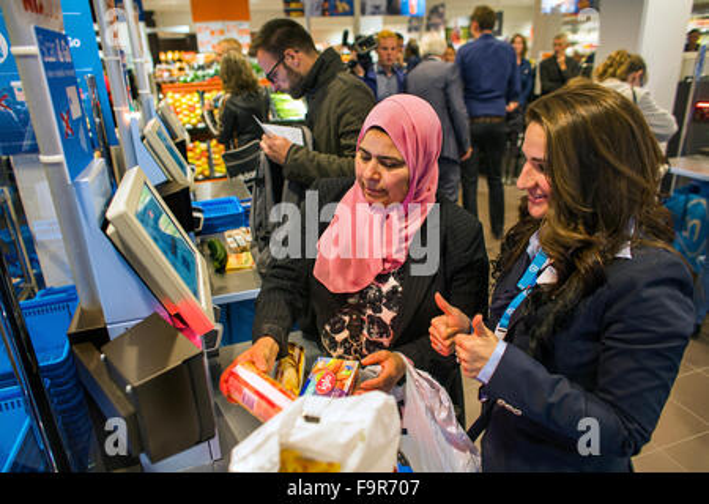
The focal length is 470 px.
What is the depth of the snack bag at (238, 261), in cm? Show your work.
Edge pixels: (225, 264), (254, 262)
Physical span ≈ 13.9 cm
Span in pixels = √((254 - 225)² + (264 - 262)²) = 29 px
Depth = focal length · physical span / span in pixels = 470 · 13.9 / 29 = 225.3 cm
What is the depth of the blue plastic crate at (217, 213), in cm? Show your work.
Edge pixels: (195, 208), (247, 200)
Physical span ≈ 31.0 cm
Span in pixels = √((247 - 195)² + (208 - 200)²) = 53 px
Depth = focal length · physical span / span in pixels = 470 · 31.0 / 53 = 274.9 cm
